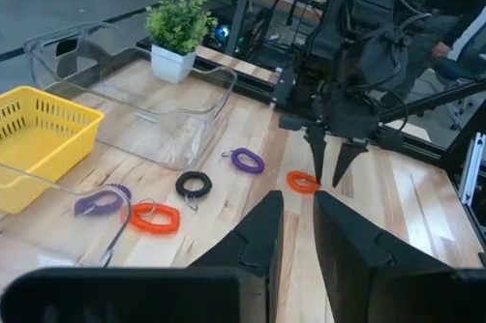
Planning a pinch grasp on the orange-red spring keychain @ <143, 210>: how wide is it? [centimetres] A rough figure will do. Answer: 6
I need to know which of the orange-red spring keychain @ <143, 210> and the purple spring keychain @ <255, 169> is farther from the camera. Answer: purple spring keychain
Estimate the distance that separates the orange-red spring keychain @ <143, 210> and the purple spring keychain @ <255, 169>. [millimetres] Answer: 182
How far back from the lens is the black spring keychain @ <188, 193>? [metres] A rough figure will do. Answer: 0.42
